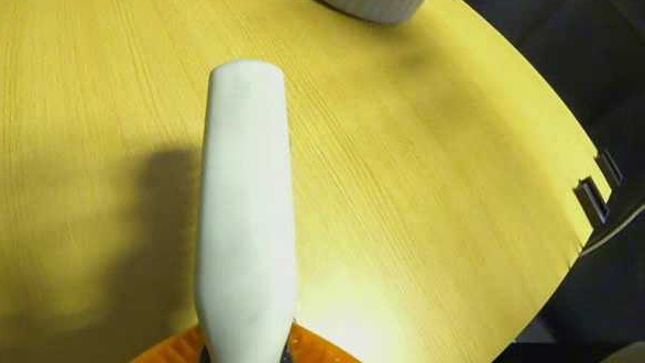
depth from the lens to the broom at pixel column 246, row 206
Close to 11.2cm.

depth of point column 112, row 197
Close to 19.6cm.

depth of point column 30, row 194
Close to 17.0cm.

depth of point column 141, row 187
Close to 20.7cm.

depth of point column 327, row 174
Close to 26.9cm.

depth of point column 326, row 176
Close to 26.8cm.

